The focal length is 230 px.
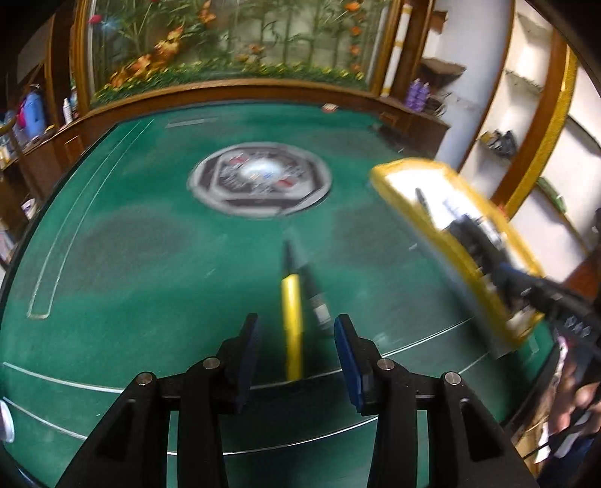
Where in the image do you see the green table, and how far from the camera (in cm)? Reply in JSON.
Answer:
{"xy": [150, 263], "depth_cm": 18.9}

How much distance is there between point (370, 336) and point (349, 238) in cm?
10.9

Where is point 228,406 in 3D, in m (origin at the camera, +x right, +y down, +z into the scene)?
(-0.023, 0.050, 0.065)

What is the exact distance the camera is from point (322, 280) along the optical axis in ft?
0.667

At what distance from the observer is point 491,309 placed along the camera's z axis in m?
0.162

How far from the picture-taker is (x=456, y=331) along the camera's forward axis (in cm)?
18.3

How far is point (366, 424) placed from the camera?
12.9cm

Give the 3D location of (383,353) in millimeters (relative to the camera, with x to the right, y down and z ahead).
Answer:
(70, 76, 166)

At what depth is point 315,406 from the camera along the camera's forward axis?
136 mm

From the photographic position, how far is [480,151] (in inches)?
35.89

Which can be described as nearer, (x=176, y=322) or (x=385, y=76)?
(x=176, y=322)

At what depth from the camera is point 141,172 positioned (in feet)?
0.928

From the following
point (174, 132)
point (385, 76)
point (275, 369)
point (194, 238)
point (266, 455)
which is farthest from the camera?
point (385, 76)

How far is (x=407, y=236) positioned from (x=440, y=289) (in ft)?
0.259

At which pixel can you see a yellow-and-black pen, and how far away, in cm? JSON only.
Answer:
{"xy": [292, 319], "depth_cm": 17.6}

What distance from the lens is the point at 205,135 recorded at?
0.375m

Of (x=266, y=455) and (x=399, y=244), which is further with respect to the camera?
(x=399, y=244)

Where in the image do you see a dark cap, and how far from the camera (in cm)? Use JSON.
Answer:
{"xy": [316, 297], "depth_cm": 19.2}

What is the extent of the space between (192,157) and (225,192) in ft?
0.409

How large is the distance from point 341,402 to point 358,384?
0.090 metres
